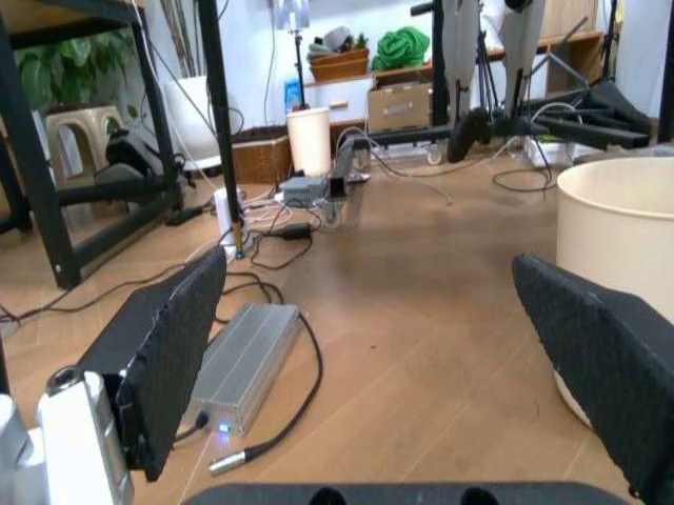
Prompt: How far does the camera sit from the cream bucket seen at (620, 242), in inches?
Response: 14.5

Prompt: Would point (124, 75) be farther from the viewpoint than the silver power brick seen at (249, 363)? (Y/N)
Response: Y

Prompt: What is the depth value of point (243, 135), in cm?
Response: 214.3

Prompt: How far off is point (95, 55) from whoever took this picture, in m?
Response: 2.215

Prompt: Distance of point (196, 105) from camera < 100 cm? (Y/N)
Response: N

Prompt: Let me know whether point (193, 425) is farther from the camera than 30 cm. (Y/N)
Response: Y

